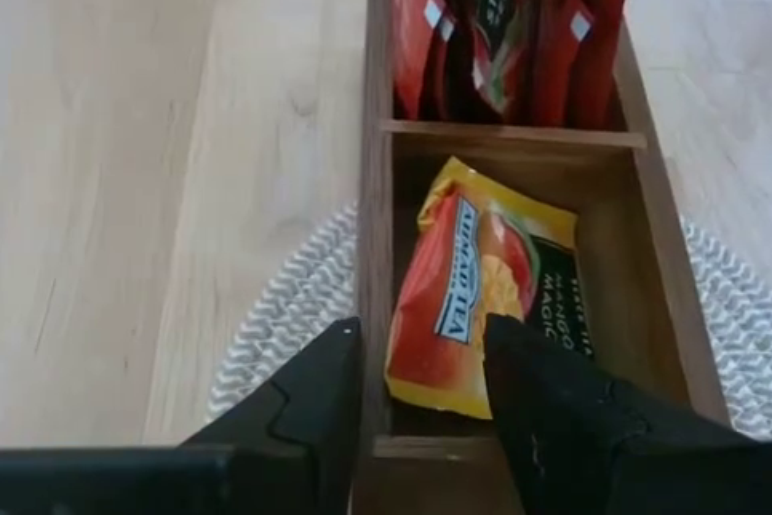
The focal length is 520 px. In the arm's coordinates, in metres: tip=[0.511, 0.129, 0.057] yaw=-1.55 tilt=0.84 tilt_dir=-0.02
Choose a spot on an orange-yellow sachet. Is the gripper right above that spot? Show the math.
Orange-yellow sachet: pixel (478, 298)
Where the gripper would land: (418, 328)
Error right in the picture ≈ 0.014 m
Error up in the picture ≈ 0.007 m
Picture right, in the arm's axes = (cos(yaw), sin(yaw)) = (cos(-1.55), sin(-1.55)) = (0.021, -1.000)
Picture up, in the arm's axes = (-sin(yaw), cos(yaw)) = (1.000, 0.021)
Move = error right × picture right + error up × picture up = 0.014 × (0.021, -1.000) + 0.007 × (1.000, 0.021) = (0.007, -0.014) m
New position = tip + move = (0.511, 0.129) + (0.007, -0.014) = (0.518, 0.115) m
Distance to move = √(0.007² + (-0.014)²) = 0.016 m
Lined up (within 0.02 m)? 0.016 < 0.02, so yes
